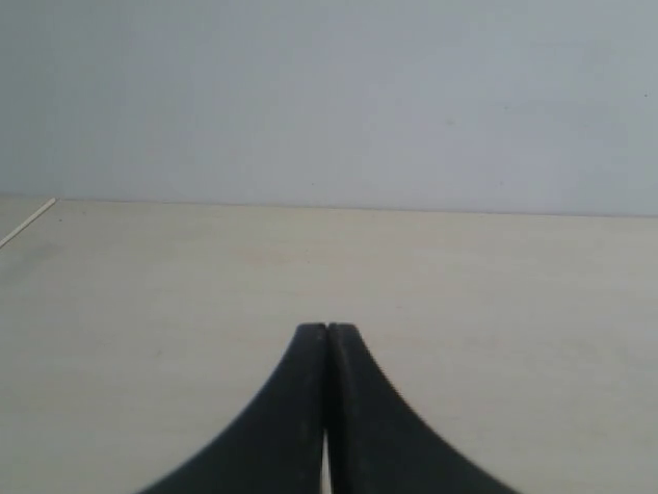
**Question:** In this picture, how far from the camera is pixel [362, 243]? Roughly is fine. Answer in a sentence.
**Answer:** The estimated depth of pixel [362, 243] from the camera is 63 cm.

**Question:** How far away does the table located at [153, 290] sit from the point where this was shot? Roughly is fine. Answer in a sentence. It may not be in the frame, in which case answer skip.
**Answer:** In camera coordinates, the table located at [153, 290] has a depth of 53 cm.

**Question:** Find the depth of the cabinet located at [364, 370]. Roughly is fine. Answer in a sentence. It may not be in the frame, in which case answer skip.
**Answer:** skip

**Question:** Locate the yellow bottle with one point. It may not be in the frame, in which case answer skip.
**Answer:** skip

